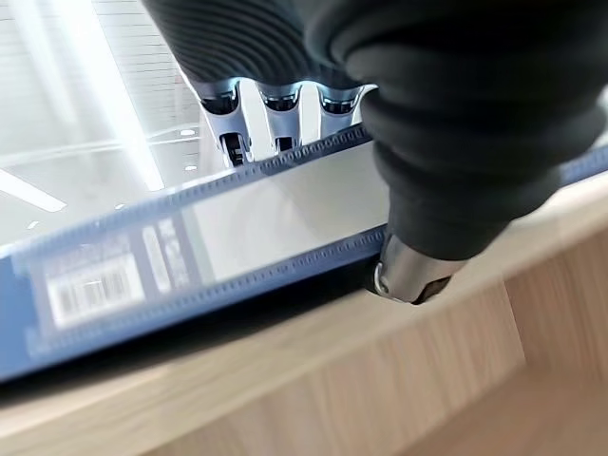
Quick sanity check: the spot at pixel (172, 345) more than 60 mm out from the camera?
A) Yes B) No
A

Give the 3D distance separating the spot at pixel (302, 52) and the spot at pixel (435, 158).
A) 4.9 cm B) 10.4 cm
A

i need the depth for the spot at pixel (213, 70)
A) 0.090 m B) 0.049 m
A

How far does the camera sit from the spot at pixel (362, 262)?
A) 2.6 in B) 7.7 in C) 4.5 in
C

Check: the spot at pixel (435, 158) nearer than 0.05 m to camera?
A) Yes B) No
B

